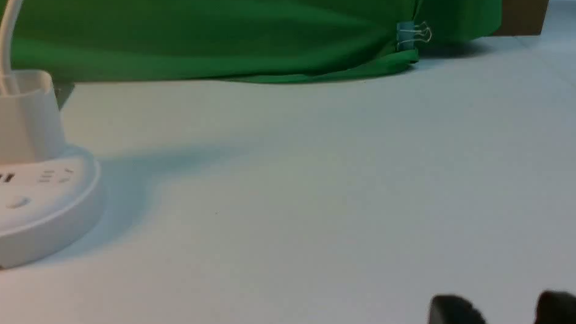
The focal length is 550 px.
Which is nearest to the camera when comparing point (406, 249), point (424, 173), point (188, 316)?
point (188, 316)

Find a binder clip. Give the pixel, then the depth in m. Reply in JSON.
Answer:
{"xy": [414, 34], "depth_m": 0.670}

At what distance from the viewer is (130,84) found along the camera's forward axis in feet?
2.059

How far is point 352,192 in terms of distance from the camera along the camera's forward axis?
442mm

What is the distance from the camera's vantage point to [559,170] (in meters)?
0.472

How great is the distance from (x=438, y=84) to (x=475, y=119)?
8.8cm

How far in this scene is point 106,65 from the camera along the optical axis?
62.5 cm

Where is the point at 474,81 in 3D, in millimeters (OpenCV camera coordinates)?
(214, -92, 637)

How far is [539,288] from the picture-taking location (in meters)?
0.349

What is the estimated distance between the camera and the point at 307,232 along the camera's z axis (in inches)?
15.66

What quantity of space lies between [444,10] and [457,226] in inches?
14.92

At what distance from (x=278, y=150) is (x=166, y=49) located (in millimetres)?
216

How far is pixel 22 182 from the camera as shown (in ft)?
1.316

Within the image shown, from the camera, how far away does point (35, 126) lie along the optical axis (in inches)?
16.34

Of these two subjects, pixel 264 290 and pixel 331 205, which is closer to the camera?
pixel 264 290

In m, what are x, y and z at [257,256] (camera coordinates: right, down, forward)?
(-0.021, 0.065, 0.376)

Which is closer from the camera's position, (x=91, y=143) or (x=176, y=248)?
(x=176, y=248)

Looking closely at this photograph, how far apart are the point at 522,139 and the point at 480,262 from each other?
0.639ft
